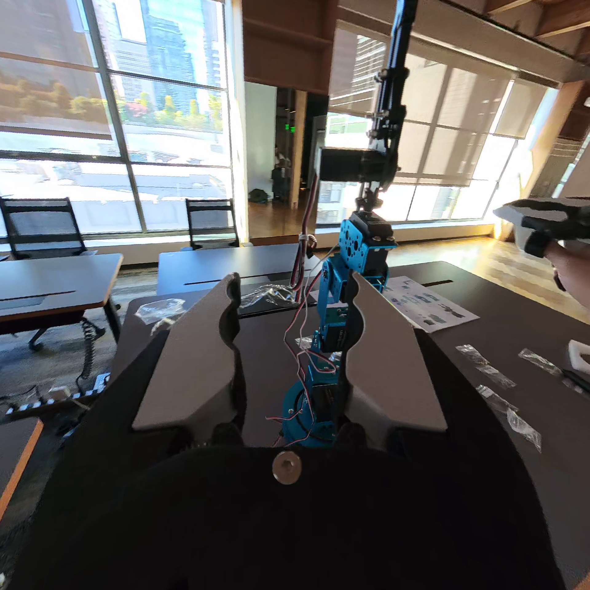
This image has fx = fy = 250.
[request] How far from the camera would you say the spot at pixel (x=575, y=151) is? Report lengths in centimetres.
[reply] 489cm.
[request] Is it the dark bench @ (x=498, y=322) or the spot at pixel (x=37, y=224) that's closer to the camera?
[reply] The dark bench @ (x=498, y=322).
[request] Estimate the distance from the camera to the spot at pixel (x=565, y=40). Report lengths in centimetres.
[reply] 393cm.
[request] When you look at this photo, can you tell me which of the two, the spot at pixel (x=210, y=149) or the spot at pixel (x=497, y=345), is positioned farther away from the camera that took it?
[reply] The spot at pixel (x=210, y=149).
[request] depth of the spot at pixel (x=165, y=122)
Report lengths in centimetres.
[reply] 278cm.
[request] depth of the spot at pixel (x=95, y=518)
Report lengths in centimetres.
[reply] 4cm.
[request] Report the point-to-point distance between the spot at pixel (x=575, y=151) and the dark bench @ (x=498, y=322). Report lengths in centimetres.
[reply] 712cm.
